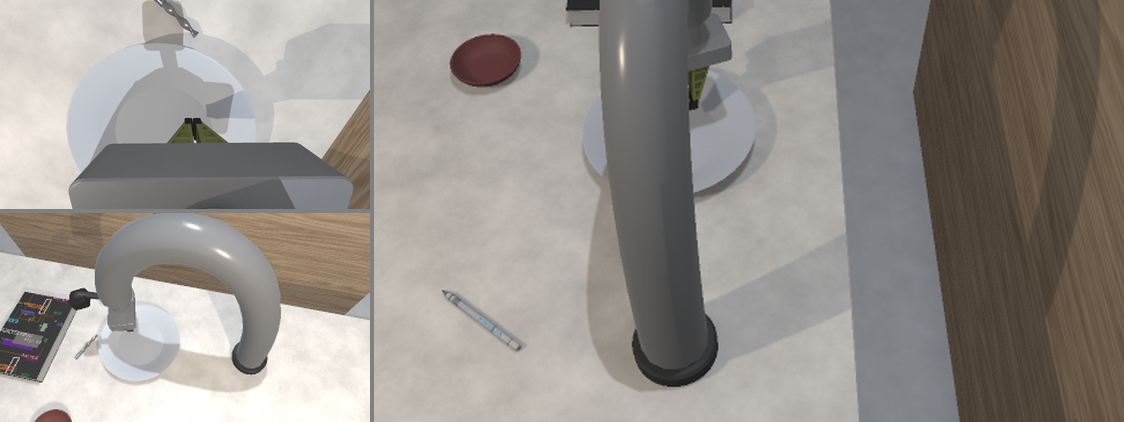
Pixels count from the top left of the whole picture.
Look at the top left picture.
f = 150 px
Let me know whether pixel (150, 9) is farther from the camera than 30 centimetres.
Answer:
No.
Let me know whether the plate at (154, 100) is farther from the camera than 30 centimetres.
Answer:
No.
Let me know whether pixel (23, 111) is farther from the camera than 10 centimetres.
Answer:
Yes.
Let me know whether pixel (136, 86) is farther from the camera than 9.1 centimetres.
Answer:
Yes.
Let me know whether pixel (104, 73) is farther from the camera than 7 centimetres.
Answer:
Yes.
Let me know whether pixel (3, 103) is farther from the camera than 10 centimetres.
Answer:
Yes.
